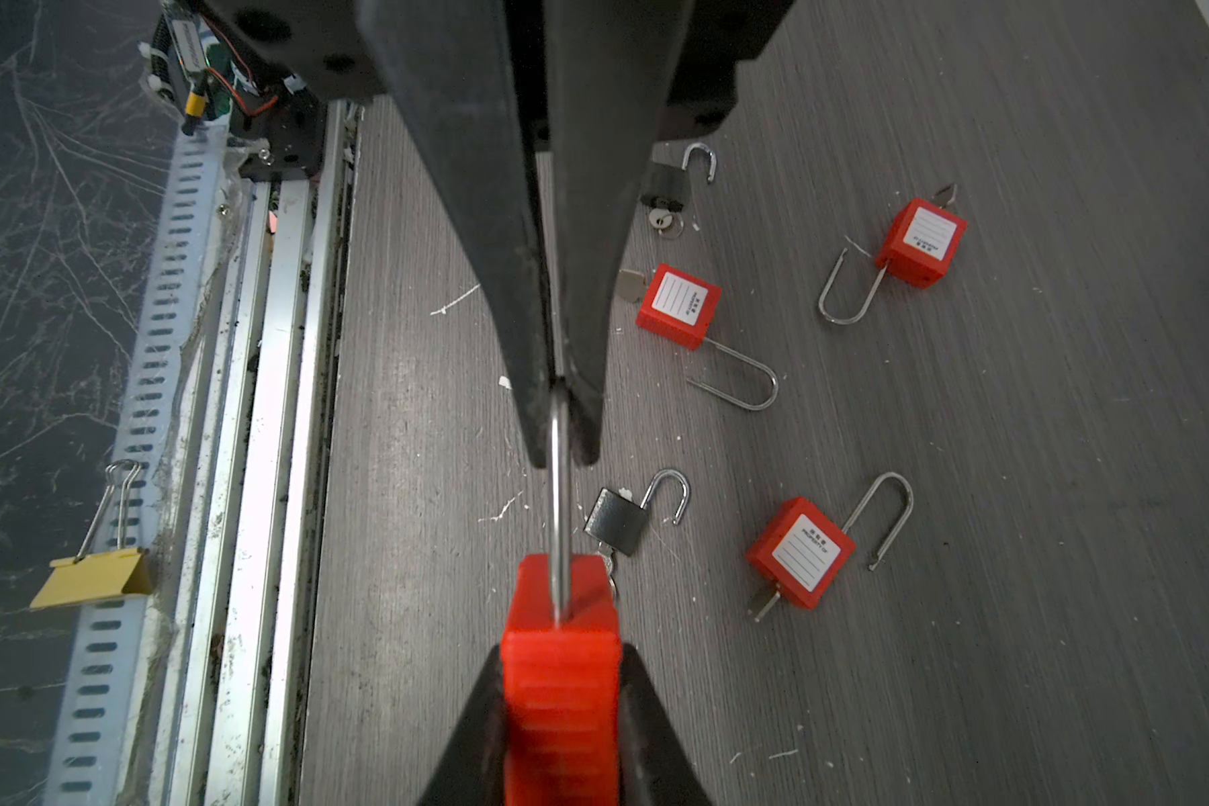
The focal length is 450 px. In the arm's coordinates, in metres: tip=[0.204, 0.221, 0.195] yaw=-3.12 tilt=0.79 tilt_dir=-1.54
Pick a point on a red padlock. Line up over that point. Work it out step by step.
Red padlock: pixel (559, 622)
Spot straight below the gripper: (557, 663)
Gap right in the image ≈ 0.000 m
Gap up in the image ≈ 0.009 m
Image right, in the arm's axes = (cos(yaw), sin(yaw)) = (cos(-3.12), sin(-3.12)) = (-1.000, -0.022)
Image up, in the arm's axes = (-sin(yaw), cos(yaw)) = (0.022, -1.000)
Move = gap right · image right + gap up · image up = 0.000 · (-1.000, -0.022) + 0.009 · (0.022, -1.000) = (0.000, -0.009) m
Target = tip + move = (0.204, 0.221) + (0.000, -0.009) = (0.204, 0.212) m
Length of the move = √(0.000² + (-0.009)²) = 0.009 m
Already lined up (within 0.02 m)? 0.009 < 0.02, so yes
